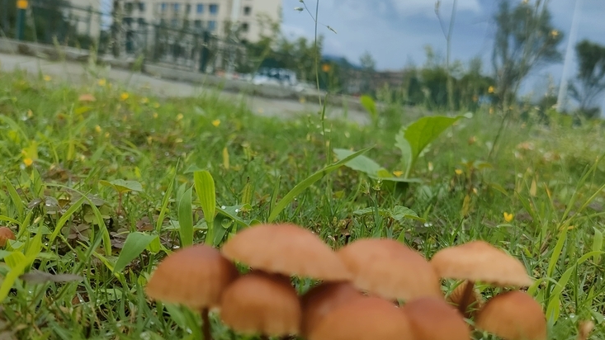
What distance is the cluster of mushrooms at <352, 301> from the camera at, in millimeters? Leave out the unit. 137
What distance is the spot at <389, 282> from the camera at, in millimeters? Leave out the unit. 143
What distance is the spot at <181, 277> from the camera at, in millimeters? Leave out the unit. 145
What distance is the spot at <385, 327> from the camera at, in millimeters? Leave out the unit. 134
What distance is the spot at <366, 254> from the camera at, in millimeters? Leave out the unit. 148
